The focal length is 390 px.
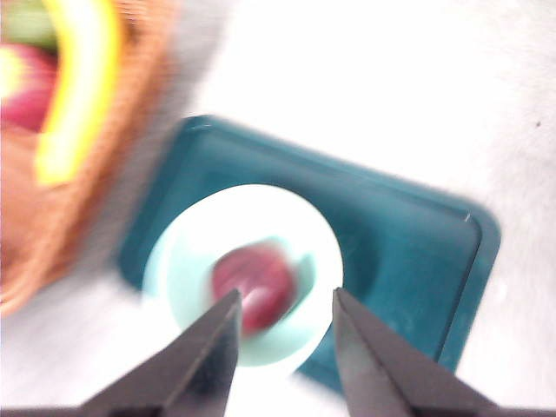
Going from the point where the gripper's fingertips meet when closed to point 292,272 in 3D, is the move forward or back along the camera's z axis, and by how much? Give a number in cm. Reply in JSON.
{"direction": "forward", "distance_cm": 13.3}

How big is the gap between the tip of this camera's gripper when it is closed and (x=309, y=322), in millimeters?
145

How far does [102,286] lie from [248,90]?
205 millimetres

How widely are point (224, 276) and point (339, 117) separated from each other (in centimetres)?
15.8

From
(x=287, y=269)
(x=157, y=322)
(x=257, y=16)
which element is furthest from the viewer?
(x=257, y=16)

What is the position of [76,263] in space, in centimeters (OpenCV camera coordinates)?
(-17.7, 4.8, 33.6)

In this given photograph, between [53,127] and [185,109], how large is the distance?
0.104 metres

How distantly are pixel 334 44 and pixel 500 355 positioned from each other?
0.869 ft

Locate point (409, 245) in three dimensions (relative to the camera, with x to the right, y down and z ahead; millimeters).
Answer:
(88, 27, 278)

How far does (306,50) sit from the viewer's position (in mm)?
336

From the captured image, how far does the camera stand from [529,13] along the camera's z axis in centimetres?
30.2

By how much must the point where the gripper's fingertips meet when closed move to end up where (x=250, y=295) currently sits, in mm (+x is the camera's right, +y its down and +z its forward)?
(-22, 25, 118)

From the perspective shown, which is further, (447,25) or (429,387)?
(447,25)

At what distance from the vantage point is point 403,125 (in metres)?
0.303

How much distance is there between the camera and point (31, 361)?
0.324 m

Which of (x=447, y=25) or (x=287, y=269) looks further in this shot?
(x=447, y=25)

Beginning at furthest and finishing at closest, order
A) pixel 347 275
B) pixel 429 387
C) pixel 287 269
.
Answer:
pixel 347 275 → pixel 287 269 → pixel 429 387

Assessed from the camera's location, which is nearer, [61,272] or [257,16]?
[61,272]

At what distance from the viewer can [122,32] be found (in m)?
0.325

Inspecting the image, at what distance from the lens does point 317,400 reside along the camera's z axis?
0.271m

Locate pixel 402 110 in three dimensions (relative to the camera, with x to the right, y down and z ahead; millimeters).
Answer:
(92, -75, 306)

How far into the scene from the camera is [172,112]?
35.0 cm

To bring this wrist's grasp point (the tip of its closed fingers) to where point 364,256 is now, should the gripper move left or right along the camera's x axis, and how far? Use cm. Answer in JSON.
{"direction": "right", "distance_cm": 5.7}

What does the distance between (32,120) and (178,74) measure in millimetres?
128

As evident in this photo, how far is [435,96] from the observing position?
0.303 metres

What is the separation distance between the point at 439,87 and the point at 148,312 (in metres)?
0.289

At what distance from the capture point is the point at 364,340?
0.287ft
